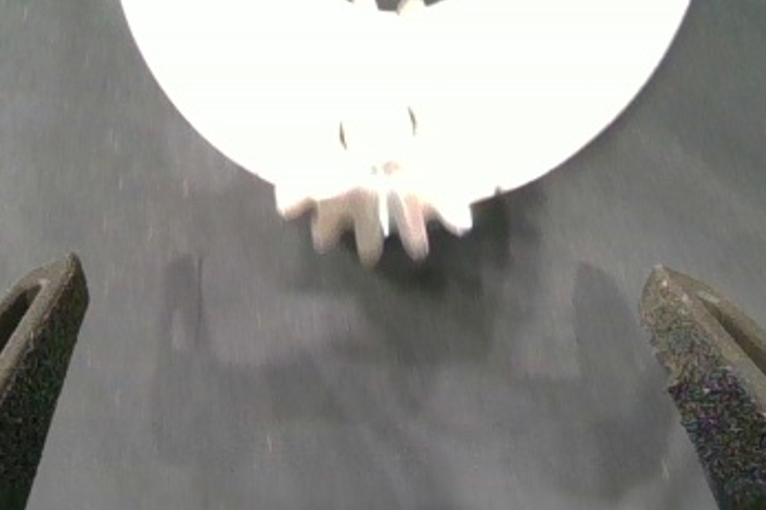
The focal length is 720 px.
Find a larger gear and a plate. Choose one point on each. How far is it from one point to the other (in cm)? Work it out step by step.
Larger gear: at (376, 206), depth ≈ 14.6 cm
Plate: at (217, 40), depth ≈ 17.3 cm
Gap in the image plane ≈ 5.6 cm
Depth gap = 17.3 − 14.6 = 2.7 cm
Total distance = √(gap in the image plane² + depth gap²) = √(5.6² + 2.7²) = 6.2 cm
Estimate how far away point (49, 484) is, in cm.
19.7
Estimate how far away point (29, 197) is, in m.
0.188
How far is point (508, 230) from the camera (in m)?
0.180
